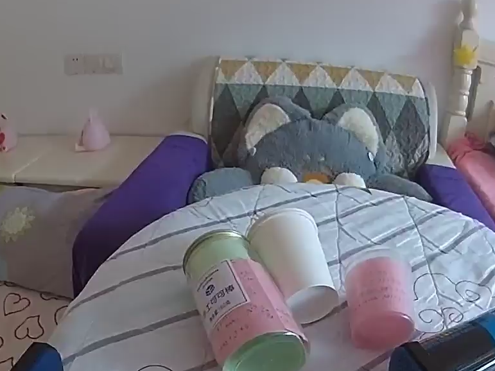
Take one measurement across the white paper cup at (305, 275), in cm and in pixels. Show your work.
True size: about 10.8 cm
Edge pixels: (268, 213), (328, 313)
Size in pixels = sqrt((328 - 268)^2 + (313 - 213)^2) = 117 px
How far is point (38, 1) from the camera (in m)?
1.233
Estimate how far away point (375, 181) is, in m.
0.977
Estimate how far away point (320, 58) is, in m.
1.175
